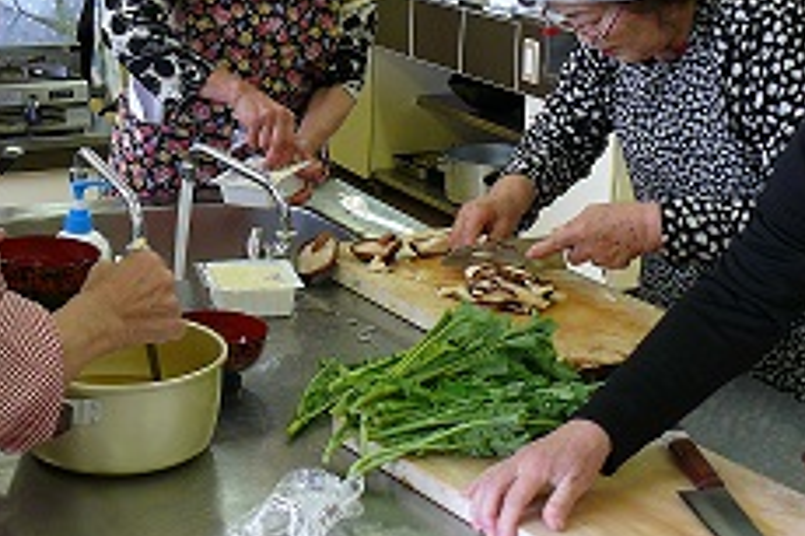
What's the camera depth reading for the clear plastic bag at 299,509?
2.23 m
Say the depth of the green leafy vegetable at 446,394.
2.39 m
